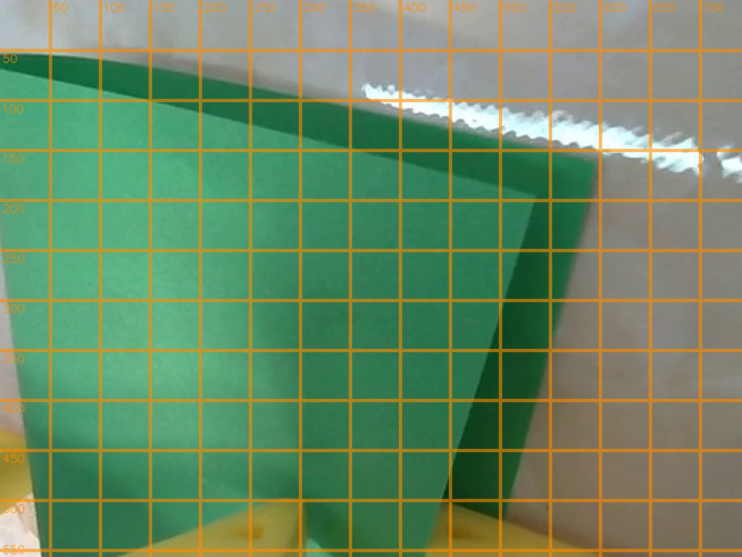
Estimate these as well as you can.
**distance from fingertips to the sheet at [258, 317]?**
3.6 cm in a straight line.

